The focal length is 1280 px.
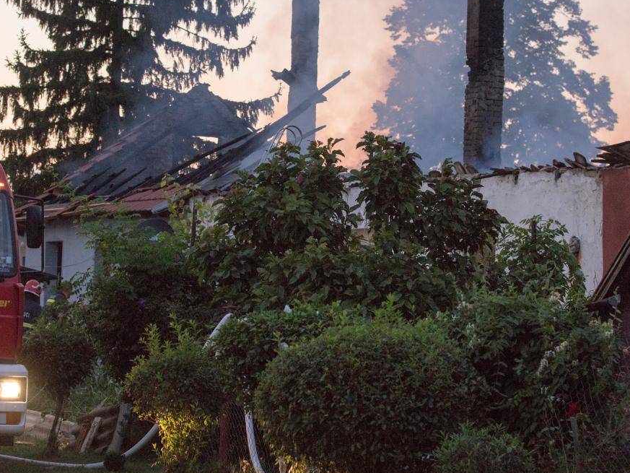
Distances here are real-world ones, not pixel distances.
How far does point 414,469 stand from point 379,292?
348cm

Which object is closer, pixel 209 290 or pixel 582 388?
pixel 582 388

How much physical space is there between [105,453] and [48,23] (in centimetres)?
2656

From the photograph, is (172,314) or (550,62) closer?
(172,314)

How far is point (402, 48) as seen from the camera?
4612 centimetres

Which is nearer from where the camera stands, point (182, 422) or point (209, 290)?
point (182, 422)

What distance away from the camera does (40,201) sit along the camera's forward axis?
1236cm

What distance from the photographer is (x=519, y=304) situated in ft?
28.8

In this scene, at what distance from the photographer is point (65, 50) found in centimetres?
3810

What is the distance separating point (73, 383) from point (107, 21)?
1041 inches

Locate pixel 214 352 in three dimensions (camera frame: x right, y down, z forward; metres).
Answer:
(-0.83, 0.96, 10.62)

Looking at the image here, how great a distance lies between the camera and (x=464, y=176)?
14673 millimetres

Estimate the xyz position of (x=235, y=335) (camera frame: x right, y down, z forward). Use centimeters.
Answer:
(-62, 77, 1003)

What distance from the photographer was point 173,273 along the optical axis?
14437mm

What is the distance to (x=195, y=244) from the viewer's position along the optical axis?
1331 cm

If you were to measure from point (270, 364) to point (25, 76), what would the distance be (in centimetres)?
3118

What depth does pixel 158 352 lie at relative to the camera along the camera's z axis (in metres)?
11.1

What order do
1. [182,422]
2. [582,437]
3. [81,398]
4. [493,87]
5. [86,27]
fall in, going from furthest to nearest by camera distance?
[86,27] > [493,87] > [81,398] > [182,422] > [582,437]

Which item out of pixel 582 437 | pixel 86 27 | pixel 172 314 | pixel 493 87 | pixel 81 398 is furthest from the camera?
pixel 86 27

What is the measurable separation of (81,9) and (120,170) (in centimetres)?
721

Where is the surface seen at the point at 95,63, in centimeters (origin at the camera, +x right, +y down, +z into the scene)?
(-671, -527, 3862)

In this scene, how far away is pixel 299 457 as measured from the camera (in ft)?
28.0

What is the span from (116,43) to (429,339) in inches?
1254
